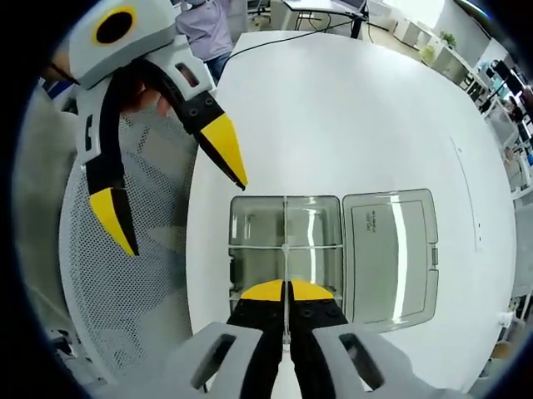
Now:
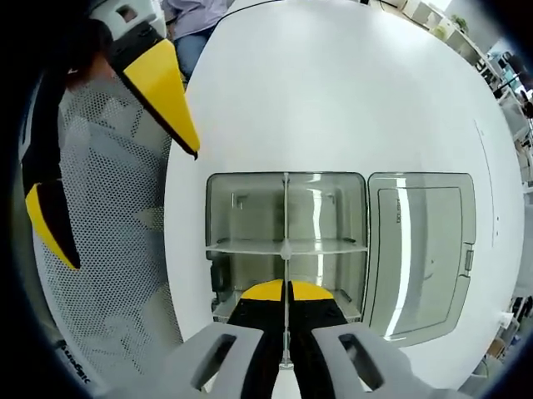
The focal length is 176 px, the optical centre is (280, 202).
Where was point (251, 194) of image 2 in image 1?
[257, 213]
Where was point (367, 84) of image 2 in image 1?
[349, 123]
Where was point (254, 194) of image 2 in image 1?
[261, 214]
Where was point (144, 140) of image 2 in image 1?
[166, 168]
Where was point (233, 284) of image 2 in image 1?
[244, 282]
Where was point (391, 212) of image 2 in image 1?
[362, 223]
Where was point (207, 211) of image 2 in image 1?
[230, 223]
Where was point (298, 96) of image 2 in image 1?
[293, 137]
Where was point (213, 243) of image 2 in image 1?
[233, 246]
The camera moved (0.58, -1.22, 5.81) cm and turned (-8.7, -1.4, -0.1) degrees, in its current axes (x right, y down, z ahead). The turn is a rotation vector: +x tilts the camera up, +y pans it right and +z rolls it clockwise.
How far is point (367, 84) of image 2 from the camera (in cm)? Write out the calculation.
In image 1: (349, 123)
Lens distortion: too large to triangulate
Depth ≈ 17.9 cm
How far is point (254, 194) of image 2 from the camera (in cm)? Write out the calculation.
In image 1: (261, 214)
Lens distortion: small
Corrected for the turn = (261, 214) rotated by (8.7, 1.4, 0.1) degrees = (265, 187)
Disparity in x = 265 − 254 = 11 px
Pixels from centre = 265 − 280 = -15 px
Depth = (focal length × move right − pixels from centre × move ahead) / disparity = (176 × 0.58 − (-15) × 5.81) / 11 = (102.08 − (-87.15)) / 11 = 189.23 / 11 = 17.2 cm
